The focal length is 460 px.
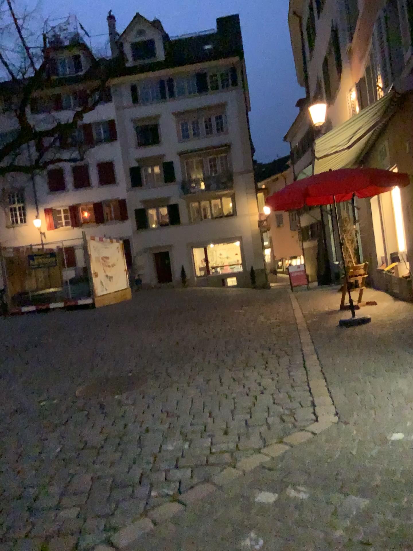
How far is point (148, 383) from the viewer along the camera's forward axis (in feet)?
15.1

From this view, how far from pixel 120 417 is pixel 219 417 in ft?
2.78

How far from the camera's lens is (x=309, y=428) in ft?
9.90

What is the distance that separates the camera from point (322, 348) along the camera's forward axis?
191 inches

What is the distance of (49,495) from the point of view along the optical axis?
2641 millimetres

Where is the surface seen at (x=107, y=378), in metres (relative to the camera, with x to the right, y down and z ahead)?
(-1.05, 1.17, 4.88)

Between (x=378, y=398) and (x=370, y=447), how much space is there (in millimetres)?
794

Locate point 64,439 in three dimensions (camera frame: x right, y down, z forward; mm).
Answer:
(-1056, 1270, 3424)

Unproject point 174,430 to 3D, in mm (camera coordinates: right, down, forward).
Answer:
(-227, 1169, 3320)

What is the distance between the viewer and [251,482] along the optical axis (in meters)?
2.45

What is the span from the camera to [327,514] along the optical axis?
2057mm

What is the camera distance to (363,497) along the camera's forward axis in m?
2.14

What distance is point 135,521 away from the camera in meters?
2.27

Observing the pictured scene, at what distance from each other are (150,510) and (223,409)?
1.35m

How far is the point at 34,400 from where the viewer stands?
4.39 m
